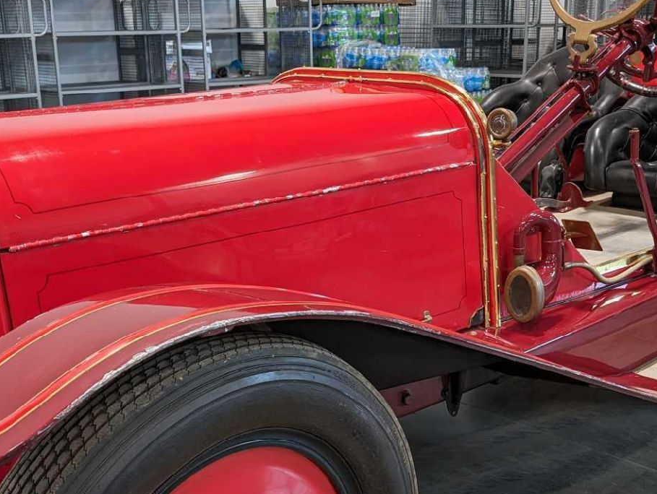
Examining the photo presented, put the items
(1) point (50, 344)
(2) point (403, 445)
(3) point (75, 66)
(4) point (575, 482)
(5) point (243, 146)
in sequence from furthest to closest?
(3) point (75, 66), (4) point (575, 482), (5) point (243, 146), (2) point (403, 445), (1) point (50, 344)

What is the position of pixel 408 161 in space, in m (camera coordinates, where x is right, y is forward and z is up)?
(0.20, 2.36, 0.21)

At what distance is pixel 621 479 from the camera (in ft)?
9.81

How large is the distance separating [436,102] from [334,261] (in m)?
0.55

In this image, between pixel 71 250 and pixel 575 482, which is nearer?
pixel 71 250

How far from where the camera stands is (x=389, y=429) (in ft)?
5.74

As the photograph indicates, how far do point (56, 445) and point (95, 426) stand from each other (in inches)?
2.7

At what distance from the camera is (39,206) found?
1.82 m

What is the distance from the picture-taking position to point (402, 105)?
2458 millimetres

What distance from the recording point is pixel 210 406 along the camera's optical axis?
58.5 inches

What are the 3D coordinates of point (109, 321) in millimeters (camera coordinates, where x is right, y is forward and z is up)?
(-357, 1527, -123)

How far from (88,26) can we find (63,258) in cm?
695

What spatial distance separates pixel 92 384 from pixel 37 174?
642 mm

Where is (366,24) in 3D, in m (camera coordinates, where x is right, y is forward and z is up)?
(0.36, 9.11, 2.07)

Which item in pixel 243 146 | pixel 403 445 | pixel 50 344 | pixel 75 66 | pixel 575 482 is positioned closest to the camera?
pixel 50 344

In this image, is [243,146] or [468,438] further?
[468,438]

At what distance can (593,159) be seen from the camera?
4.00 metres

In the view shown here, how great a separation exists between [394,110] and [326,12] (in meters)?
6.63

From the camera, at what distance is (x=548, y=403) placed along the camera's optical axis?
3650 mm

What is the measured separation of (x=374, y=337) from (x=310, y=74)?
46.3 inches

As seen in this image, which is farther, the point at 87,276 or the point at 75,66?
the point at 75,66

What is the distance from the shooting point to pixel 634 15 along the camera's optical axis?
114 inches

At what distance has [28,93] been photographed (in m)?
7.42
